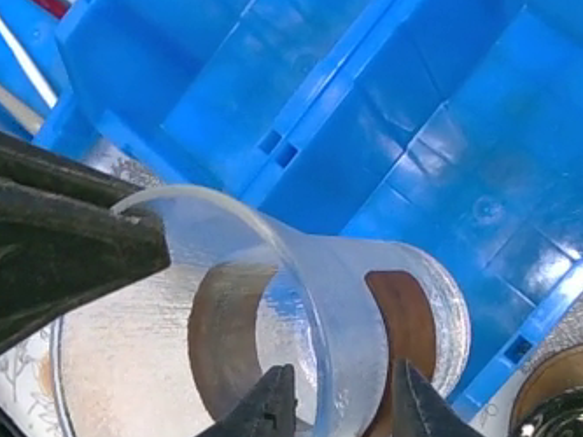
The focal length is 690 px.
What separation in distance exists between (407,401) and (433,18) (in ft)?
0.871

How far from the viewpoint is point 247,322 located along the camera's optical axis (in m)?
0.187

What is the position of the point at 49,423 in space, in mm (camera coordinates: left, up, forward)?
(173, -148, 494)

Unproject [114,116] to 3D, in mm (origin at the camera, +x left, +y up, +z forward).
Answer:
(109, 62, 446)

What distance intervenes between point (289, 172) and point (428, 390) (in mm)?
224

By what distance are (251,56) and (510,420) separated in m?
0.289

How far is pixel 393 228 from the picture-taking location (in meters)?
0.423

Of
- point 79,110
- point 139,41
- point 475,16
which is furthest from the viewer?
point 79,110

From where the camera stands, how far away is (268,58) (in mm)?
475

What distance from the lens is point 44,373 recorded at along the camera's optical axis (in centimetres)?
50.3

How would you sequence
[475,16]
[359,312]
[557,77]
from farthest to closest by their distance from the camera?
[557,77]
[475,16]
[359,312]

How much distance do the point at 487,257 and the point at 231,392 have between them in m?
0.254

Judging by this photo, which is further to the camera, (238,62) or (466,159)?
(238,62)

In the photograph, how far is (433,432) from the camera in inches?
3.86

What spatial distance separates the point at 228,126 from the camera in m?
0.478

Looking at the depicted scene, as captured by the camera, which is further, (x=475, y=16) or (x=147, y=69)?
(x=147, y=69)

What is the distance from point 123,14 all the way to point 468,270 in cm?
24.8

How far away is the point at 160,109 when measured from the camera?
0.486 metres

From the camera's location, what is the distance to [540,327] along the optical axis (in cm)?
27.9

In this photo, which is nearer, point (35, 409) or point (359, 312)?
point (359, 312)

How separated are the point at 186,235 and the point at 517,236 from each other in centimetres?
27.2

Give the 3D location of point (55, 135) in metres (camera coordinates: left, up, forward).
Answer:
(0.151, 0.052, 0.463)

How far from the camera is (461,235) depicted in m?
0.408
